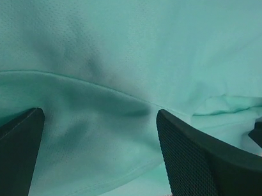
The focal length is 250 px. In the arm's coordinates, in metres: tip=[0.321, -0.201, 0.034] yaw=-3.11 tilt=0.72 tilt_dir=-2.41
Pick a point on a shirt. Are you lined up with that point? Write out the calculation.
Shirt: pixel (93, 56)
Spot straight below the gripper: (84, 103)
Offset right in the picture ≈ 0.006 m
Offset up in the picture ≈ 0.031 m
Picture right, in the arm's axes = (cos(yaw), sin(yaw)) = (cos(-3.11), sin(-3.11)) = (-1.000, -0.032)
Picture up, in the arm's axes = (-sin(yaw), cos(yaw)) = (0.032, -1.000)
Move = offset right × picture right + offset up × picture up = 0.006 × (-1.000, -0.032) + 0.031 × (0.032, -1.000) = (-0.005, -0.031) m
Target = tip + move = (0.321, -0.201) + (-0.005, -0.031) = (0.316, -0.232) m
Length of the move = √((-0.005)² + (-0.031)²) = 0.031 m
Lined up (within 0.02 m)? 0.031 ≥ 0.02, so no
